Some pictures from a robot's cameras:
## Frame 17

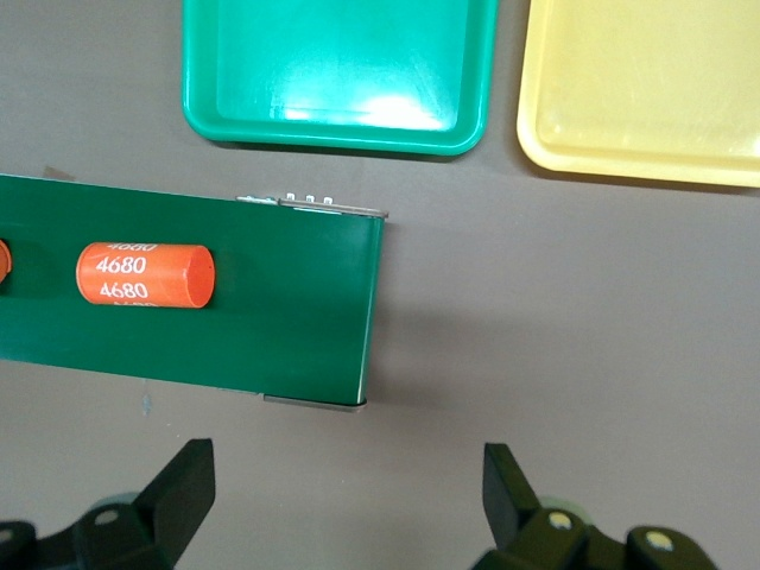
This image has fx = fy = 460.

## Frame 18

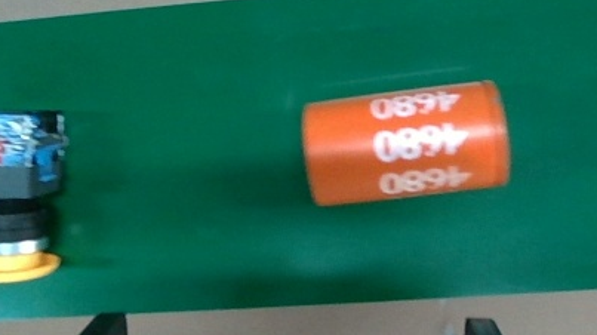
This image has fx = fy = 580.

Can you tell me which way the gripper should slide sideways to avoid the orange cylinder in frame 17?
right

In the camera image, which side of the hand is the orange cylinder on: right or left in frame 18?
right

